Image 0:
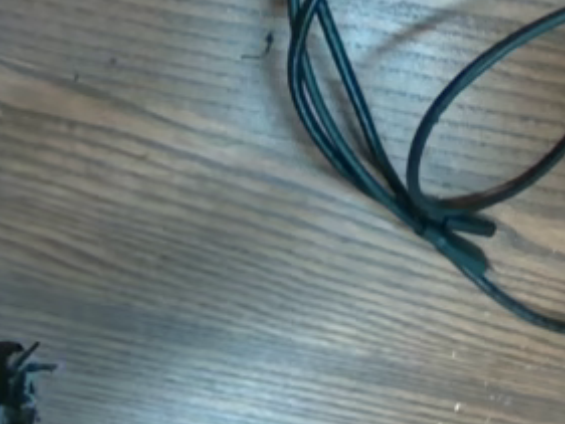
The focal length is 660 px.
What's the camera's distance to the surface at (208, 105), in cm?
23.1 cm
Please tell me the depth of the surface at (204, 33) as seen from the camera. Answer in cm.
22.6 cm
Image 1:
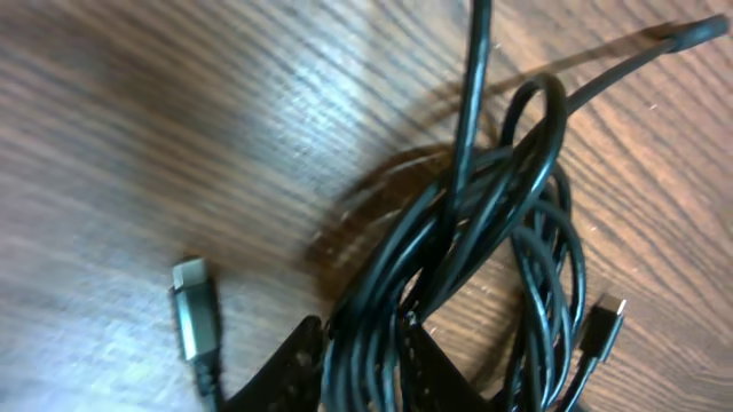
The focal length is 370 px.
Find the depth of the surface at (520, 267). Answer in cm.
13.7 cm
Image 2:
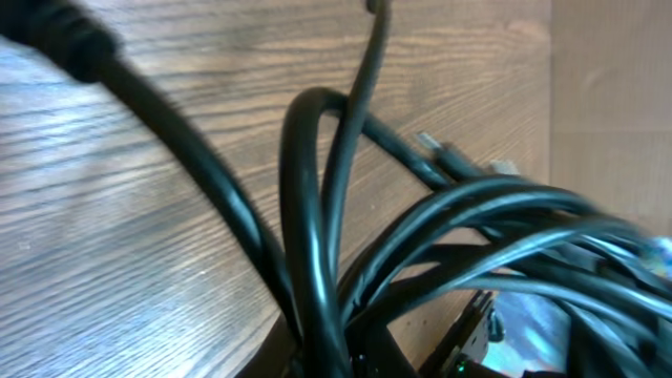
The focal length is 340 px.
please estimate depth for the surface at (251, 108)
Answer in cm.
20.6 cm
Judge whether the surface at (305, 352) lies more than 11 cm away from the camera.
no
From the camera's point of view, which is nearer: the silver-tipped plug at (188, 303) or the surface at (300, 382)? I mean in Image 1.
the surface at (300, 382)
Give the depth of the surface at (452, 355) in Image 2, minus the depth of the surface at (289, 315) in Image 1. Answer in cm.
28.5 cm
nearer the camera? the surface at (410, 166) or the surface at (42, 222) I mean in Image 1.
the surface at (42, 222)
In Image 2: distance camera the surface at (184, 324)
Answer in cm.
18.9 cm
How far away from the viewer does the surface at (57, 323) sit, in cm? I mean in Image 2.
14.7 cm
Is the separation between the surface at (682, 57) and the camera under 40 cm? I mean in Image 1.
yes
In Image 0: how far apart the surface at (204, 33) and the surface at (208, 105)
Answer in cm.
2.5 cm
